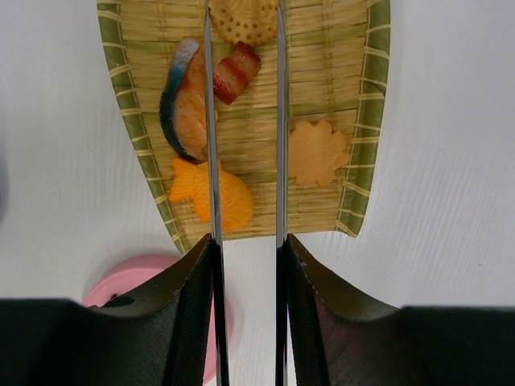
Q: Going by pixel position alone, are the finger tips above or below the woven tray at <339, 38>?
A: below
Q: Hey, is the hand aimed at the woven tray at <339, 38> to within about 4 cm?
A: no
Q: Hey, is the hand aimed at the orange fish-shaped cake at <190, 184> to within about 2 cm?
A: no
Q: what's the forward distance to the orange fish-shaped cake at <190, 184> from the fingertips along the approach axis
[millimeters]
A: approximately 56 mm
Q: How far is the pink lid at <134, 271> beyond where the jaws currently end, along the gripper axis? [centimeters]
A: approximately 2.9 cm
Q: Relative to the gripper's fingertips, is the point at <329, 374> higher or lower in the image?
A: lower
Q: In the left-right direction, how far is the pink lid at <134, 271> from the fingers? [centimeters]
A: left by 8.9 cm
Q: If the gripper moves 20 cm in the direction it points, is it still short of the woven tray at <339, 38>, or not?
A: no
